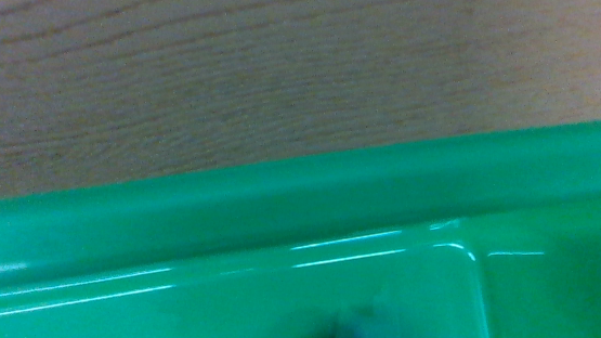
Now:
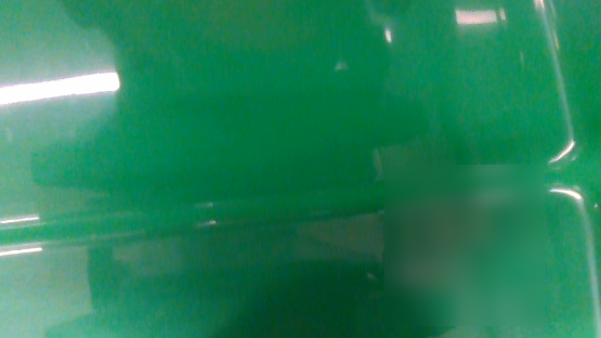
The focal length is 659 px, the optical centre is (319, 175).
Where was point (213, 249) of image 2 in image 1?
[222, 291]
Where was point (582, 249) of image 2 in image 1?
[470, 281]
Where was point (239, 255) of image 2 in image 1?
[240, 294]
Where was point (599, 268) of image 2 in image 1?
[482, 293]
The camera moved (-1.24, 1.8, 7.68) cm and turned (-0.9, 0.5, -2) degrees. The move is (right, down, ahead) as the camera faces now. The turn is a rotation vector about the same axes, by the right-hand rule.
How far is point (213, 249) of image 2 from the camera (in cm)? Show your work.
Same point in image 1: (222, 291)
Lens distortion: small
Without the rotation = (222, 291) rotated by (0.9, -0.5, 2) degrees = (213, 277)
Disparity in y = 277 - 249 = 28 px
Pixels from centre = 277 - 175 = 102 px
Depth = (focal length * move down - pixels from centre * move ahead) / disparity = (659 * 1.8 - 102 * 7.68) / 28 = (1186.2 - 783.36) / 28 = 402.84 / 28 = 14.4 cm
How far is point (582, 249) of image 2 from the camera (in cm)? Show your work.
Same point in image 1: (470, 281)
Lens distortion: small
Without the rotation = (470, 281) rotated by (0.9, -0.5, 2) degrees = (460, 275)
Disparity in x = 460 - 582 = -122 px
Pixels from centre = 460 - 319 = 141 px
Depth = (focal length * move right - pixels from centre * move ahead) / disparity = (659 * (-1.24) - 141 * 7.68) / (-122) = (-817.16 - 1082.88) / (-122) = -1900.04 / (-122) = 15.6 cm
